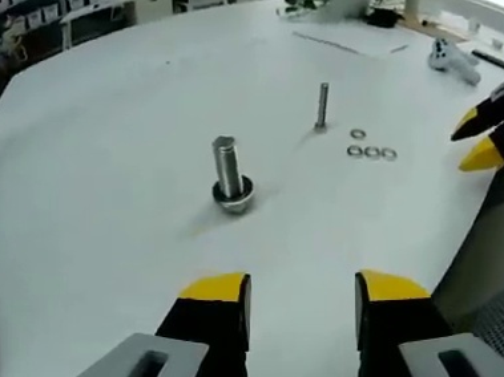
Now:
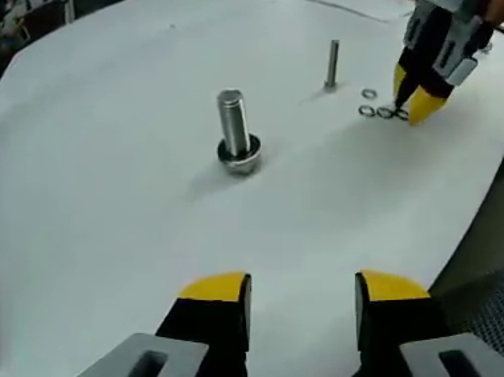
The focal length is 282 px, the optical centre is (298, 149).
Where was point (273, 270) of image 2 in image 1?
[265, 303]
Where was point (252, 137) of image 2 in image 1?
[244, 179]
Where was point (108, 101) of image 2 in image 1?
[106, 135]
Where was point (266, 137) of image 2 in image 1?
[258, 178]
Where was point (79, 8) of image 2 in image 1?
[76, 32]
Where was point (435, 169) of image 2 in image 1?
[420, 206]
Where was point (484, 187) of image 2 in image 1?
[468, 221]
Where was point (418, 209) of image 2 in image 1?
[403, 245]
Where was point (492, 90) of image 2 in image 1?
hidden
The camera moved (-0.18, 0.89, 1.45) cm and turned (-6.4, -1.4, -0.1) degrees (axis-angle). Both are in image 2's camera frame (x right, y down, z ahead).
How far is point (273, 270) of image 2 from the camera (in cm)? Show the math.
Same point in image 1: (265, 303)
Lens distortion: too large to triangulate
Estimated depth: about 16.9 cm
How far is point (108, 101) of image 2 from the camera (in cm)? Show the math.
Same point in image 1: (106, 135)
Lens distortion: too large to triangulate
Estimated depth: about 30.3 cm
